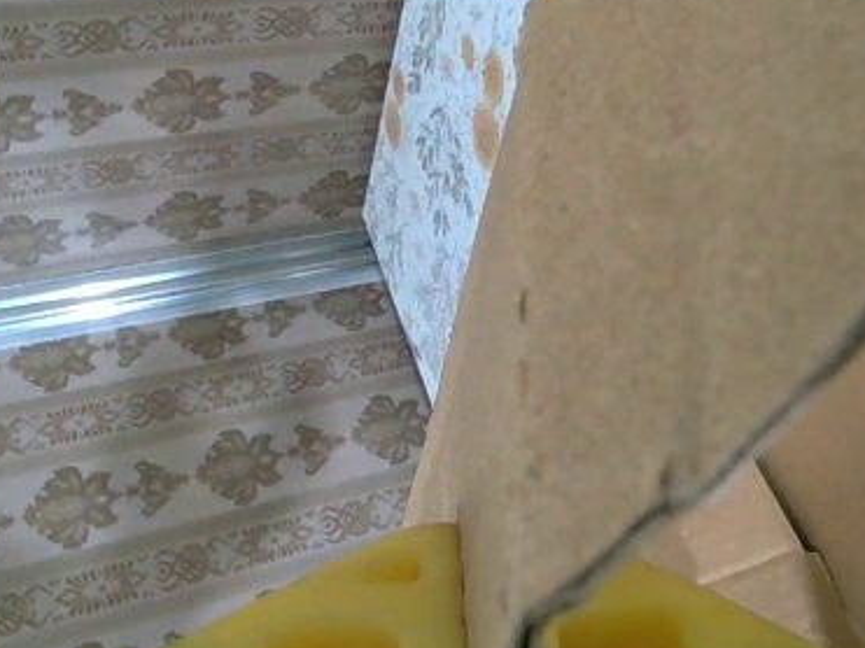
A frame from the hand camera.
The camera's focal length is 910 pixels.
<question>From which side should air be blown at the box @ (819, 224) to move it away from the photo's middle, left or right?
A: right
B: left</question>
<answer>B</answer>
<question>Which side of centre would the cardboard @ (793, 64) appear on in a copy of this photo wrongly mirrored left-to-right once, right or left?
A: right
B: left</question>
<answer>B</answer>
